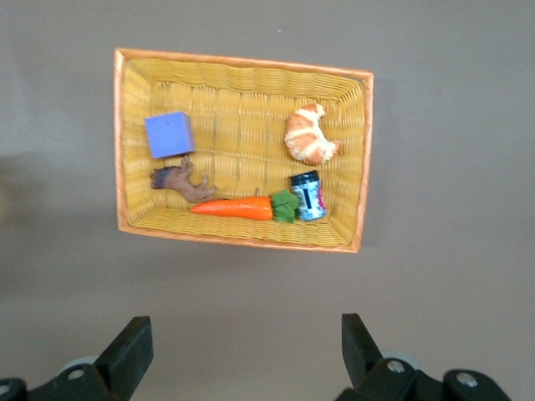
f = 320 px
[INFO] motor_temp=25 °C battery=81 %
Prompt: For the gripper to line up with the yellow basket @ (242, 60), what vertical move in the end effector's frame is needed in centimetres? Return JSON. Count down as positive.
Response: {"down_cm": -22.9}

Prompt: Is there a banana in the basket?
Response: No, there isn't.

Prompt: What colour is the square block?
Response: Blue

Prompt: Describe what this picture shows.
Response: A rectangular woven basket on a grey surface holds several small items, including a toy carrot and a croissant, with black gripper fingers at the bottom edge.

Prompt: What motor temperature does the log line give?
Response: The log line gives a motor temperature of 25 °C.

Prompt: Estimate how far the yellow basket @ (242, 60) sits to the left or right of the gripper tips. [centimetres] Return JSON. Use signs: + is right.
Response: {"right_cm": -2.5}

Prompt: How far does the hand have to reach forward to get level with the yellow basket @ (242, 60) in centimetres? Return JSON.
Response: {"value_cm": 33.6}

